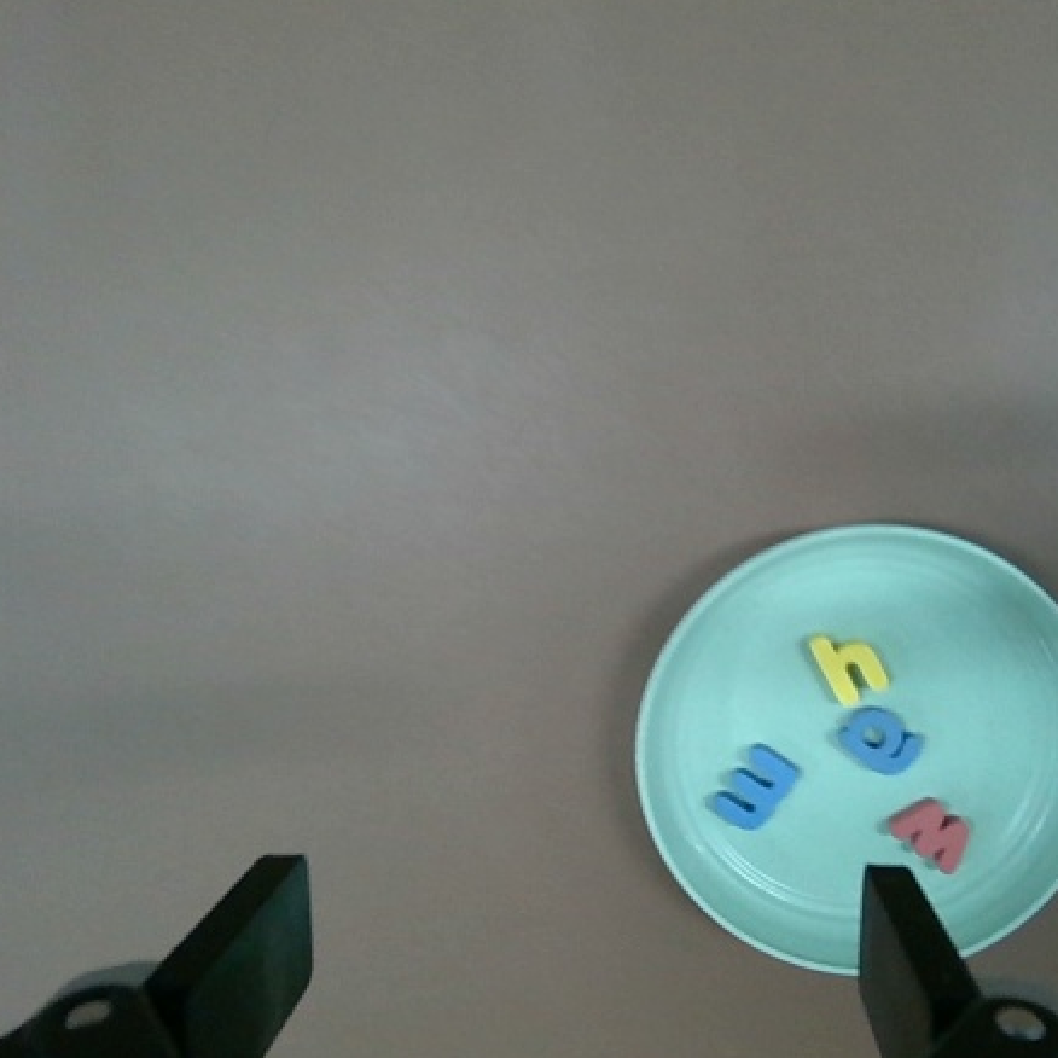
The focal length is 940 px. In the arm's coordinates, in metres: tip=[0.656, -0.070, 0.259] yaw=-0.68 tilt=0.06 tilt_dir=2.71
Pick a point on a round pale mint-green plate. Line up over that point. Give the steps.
Round pale mint-green plate: pixel (991, 672)
Where the gripper would land: (656, 635)
Error right in the image ≈ 0.147 m
Error up in the image ≈ -0.018 m
Image right, in the arm's axes = (cos(yaw), sin(yaw)) = (cos(-0.68), sin(-0.68)) = (0.778, -0.629)
Image up, in the arm's axes = (-sin(yaw), cos(yaw)) = (0.629, 0.778)
Move = error right * image right + error up * image up = 0.147 * (0.778, -0.629) + (-0.018) * (0.629, 0.778) = (0.103, -0.106) m
New position = tip + move = (0.656, -0.070) + (0.103, -0.106) = (0.759, -0.176) m
Length of the move = sqrt(0.103^2 + (-0.106)^2) = 0.148 m
Lined up before the move (within 0.02 m)? 0.148 >= 0.02, so no
